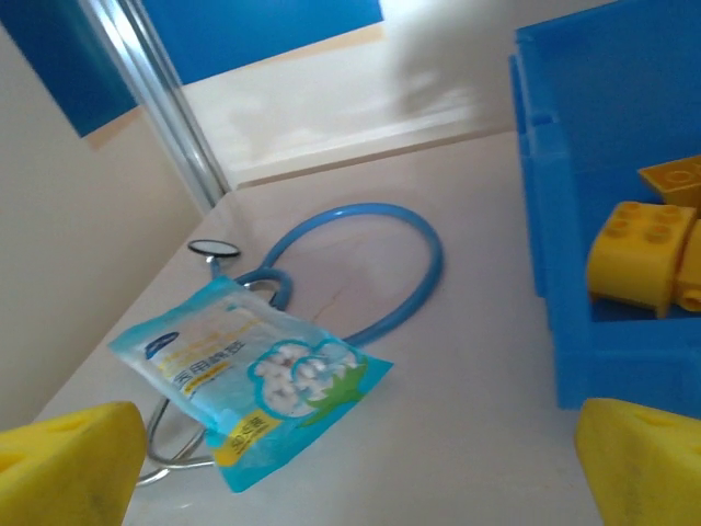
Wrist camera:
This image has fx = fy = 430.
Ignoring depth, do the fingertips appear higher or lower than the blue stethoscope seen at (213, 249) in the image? In the image, the fingertips appear lower than the blue stethoscope seen at (213, 249).
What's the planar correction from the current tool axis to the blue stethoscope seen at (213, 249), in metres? Move 0.125 m to the left and 0.082 m down.
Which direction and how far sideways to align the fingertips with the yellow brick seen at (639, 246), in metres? My estimate is 0.128 m to the right.
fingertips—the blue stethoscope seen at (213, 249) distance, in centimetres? I'd put it at 31.5 cm.
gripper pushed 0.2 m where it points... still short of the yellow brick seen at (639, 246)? no
